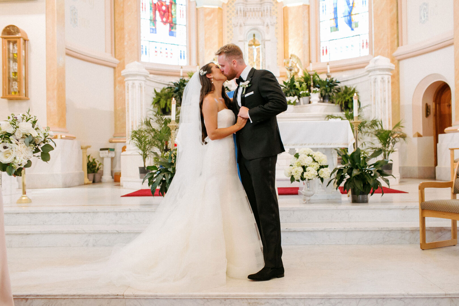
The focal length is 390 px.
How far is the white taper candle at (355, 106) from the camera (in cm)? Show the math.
Edge pixels: (355, 92), (355, 120)
True size ≈ 40.5 cm
Size in the image = 120 - 92 = 28 px
Distance from the camera = focal length · true size / size in the image = 390 · 40.5 / 28 = 564.1 cm
